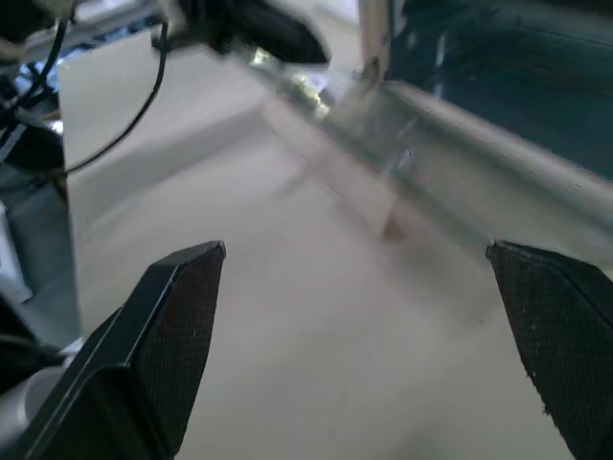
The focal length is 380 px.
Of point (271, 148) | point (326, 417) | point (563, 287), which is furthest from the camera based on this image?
point (271, 148)

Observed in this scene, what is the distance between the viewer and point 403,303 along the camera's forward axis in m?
0.216

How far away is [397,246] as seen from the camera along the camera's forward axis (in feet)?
0.819

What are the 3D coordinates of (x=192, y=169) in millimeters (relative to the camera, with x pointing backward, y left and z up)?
(-360, 103, 58)

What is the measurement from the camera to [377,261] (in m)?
0.244

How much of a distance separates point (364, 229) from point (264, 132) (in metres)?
0.169

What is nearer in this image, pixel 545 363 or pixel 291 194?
pixel 545 363

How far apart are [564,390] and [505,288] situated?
0.028 metres

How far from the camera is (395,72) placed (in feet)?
1.160

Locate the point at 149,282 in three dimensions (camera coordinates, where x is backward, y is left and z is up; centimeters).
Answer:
(-7.2, 2.9, -1.0)

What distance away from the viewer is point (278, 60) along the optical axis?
0.273 metres

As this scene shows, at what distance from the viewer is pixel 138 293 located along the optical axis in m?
0.069

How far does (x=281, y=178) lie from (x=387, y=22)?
162mm

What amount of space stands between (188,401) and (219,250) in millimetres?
38

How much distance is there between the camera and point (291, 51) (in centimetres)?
25.9

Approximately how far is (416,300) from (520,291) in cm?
13.2

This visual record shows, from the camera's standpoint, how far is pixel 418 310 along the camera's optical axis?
0.682ft

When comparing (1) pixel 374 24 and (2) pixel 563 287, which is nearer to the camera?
(2) pixel 563 287

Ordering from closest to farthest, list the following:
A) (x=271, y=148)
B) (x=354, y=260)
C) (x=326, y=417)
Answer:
(x=326, y=417) → (x=354, y=260) → (x=271, y=148)

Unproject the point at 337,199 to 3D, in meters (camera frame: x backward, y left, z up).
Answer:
(-0.292, -0.027, 0.023)

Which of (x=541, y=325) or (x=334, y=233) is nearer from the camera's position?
(x=541, y=325)

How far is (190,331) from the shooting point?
7.6 centimetres

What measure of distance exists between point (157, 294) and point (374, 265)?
0.620 ft
